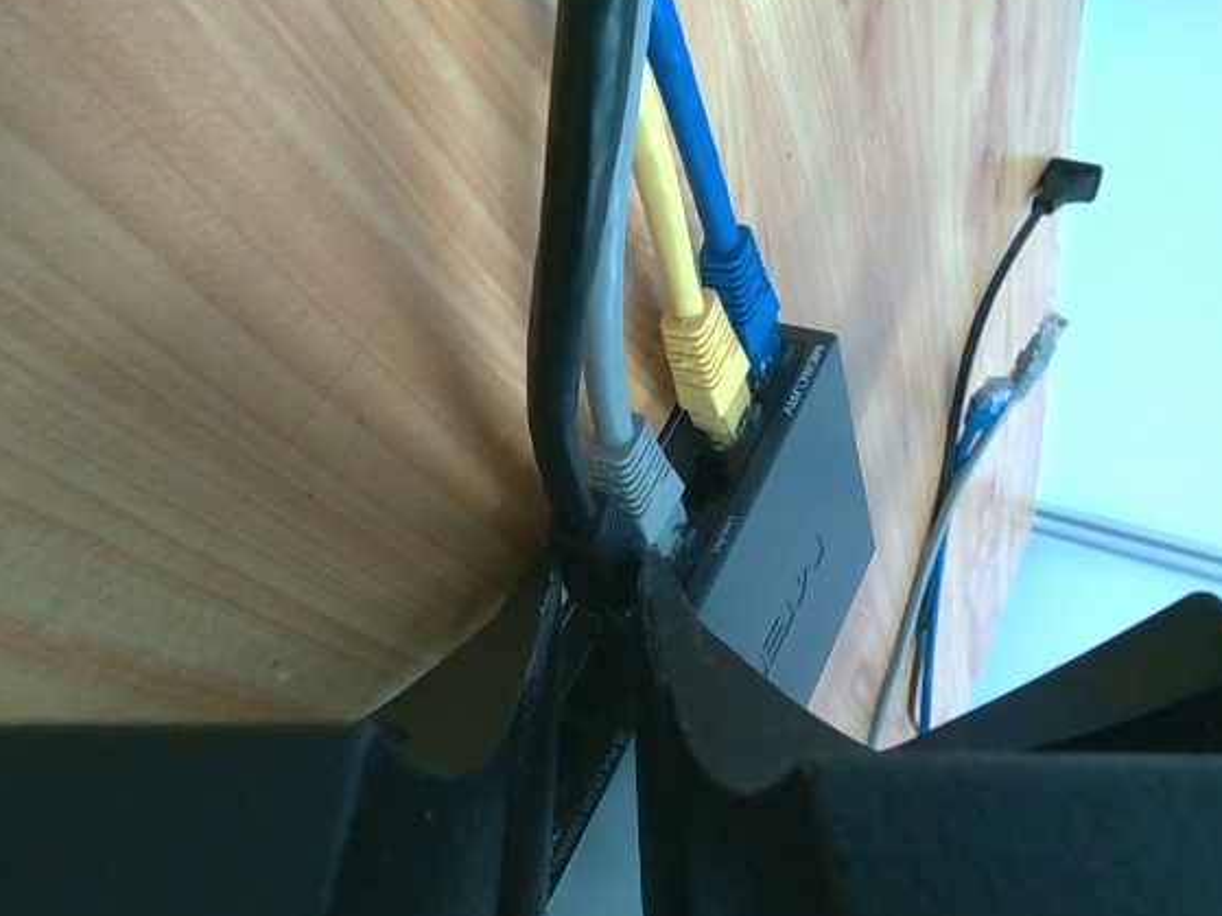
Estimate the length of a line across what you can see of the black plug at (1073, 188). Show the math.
Actual size ≈ 3.0 cm
Edges: (1040, 184), (1096, 192)
Apparent size = √((1096 − 1040)² + (192 − 184)²) = 57 px
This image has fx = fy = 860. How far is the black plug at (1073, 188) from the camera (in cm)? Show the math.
Distance = focal length × actual size / apparent size = 860 × 3.0 / 57 = 45.3 cm
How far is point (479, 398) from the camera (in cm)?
12.8
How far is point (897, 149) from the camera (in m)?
0.252
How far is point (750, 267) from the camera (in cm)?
15.6
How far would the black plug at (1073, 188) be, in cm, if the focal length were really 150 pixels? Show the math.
Distance = focal length × actual size / apparent size = 150 × 3.0 / 57 = 7.9 cm
